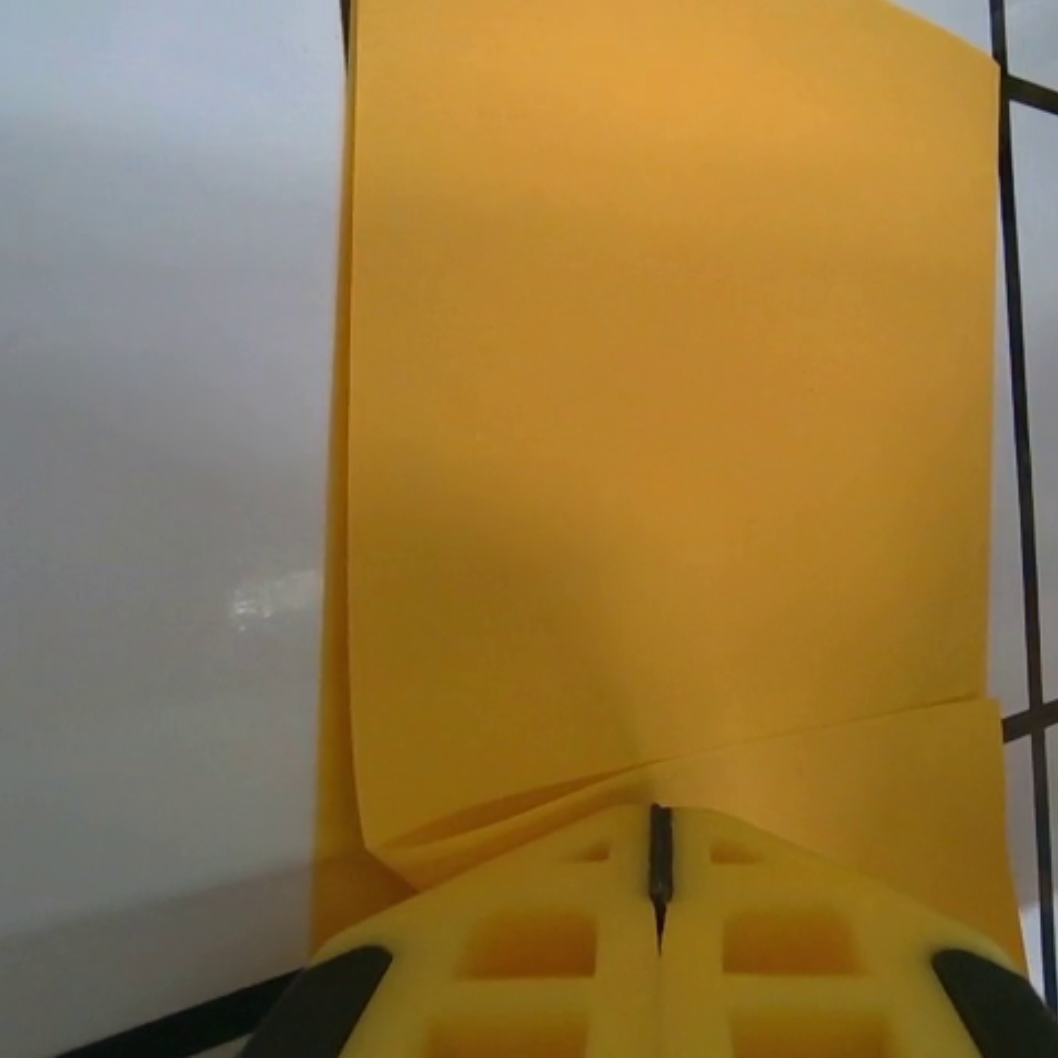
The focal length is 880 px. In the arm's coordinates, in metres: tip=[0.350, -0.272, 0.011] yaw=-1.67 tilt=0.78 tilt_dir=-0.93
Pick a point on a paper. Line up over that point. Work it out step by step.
Paper: pixel (664, 351)
Where the gripper would land: (643, 843)
Error right in the image: about 0.003 m
Error up in the image: about 0.056 m
Image right, in the arm's axes = (cos(yaw), sin(yaw)) = (cos(-1.67), sin(-1.67)) = (-0.099, -0.995)
Image up, in the arm's axes = (-sin(yaw), cos(yaw)) = (0.995, -0.099)
Move = error right * image right + error up * image up = 0.003 * (-0.099, -0.995) + 0.056 * (0.995, -0.099) = (0.055, -0.009) m
Target = tip + move = (0.350, -0.272) + (0.055, -0.009) = (0.405, -0.281) m
Length of the move = sqrt(0.055^2 + (-0.009)^2) = 0.056 m
Lined up already (within 0.02 m)? 0.056 >= 0.02, so no
